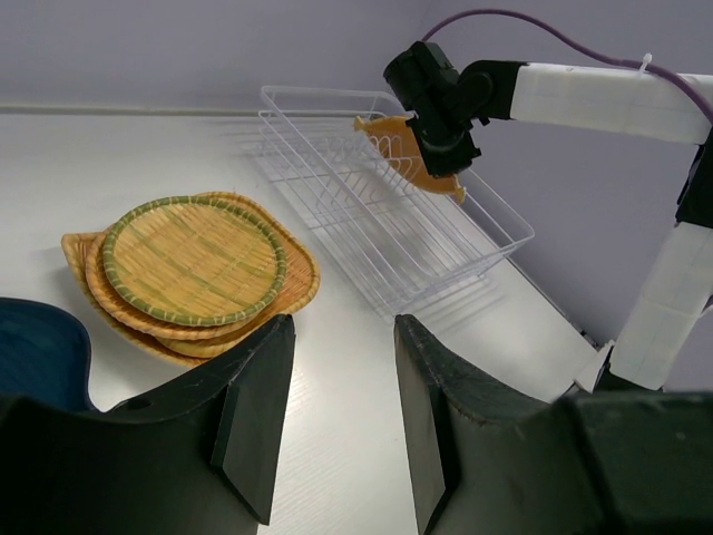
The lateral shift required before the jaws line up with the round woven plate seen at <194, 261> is 17 cm left.
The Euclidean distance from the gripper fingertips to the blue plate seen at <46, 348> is 34 cm.
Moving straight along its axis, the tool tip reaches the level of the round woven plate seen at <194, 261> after 22 cm.
